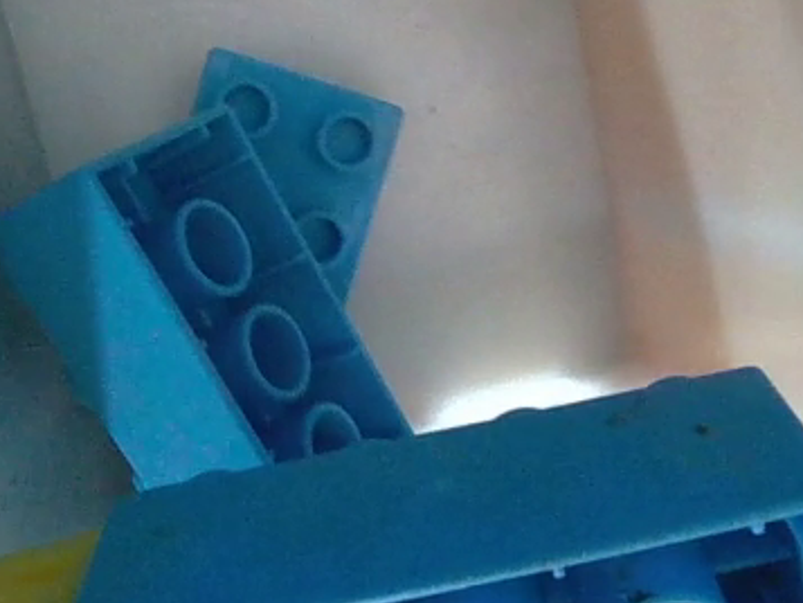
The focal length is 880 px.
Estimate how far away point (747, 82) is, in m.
0.12
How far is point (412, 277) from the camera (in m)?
0.17
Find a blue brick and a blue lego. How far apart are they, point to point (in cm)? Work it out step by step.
Blue brick: pixel (210, 363), depth ~ 11.0 cm
Blue lego: pixel (585, 599), depth ~ 7.3 cm
Gap in the image plane ~ 4.5 cm
Depth gap = 11.0 - 7.3 = 3.7 cm
Distance = sqrt(gap in the image plane**2 + depth gap**2) = sqrt(4.5**2 + 3.7**2) = 5.8 cm
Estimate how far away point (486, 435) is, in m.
0.08
